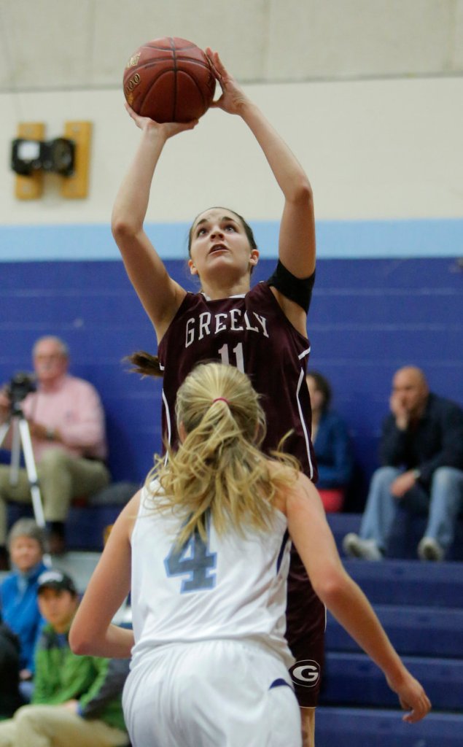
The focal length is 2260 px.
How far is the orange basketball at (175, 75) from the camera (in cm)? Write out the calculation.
Endpoints: (122, 80), (216, 80)
Physical span: about 30.8 cm
Span in the image = 216 - 122 = 94 px
Distance = focal length * physical span / span in the image = 2260 * 30.8 / 94 = 740.5 cm
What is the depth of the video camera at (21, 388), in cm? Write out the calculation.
Endpoints: (20, 372), (20, 403)
Physical span: about 22.2 cm
Span in the image = 403 - 372 = 31 px
Distance = focal length * physical span / span in the image = 2260 * 22.2 / 31 = 1618.5 cm
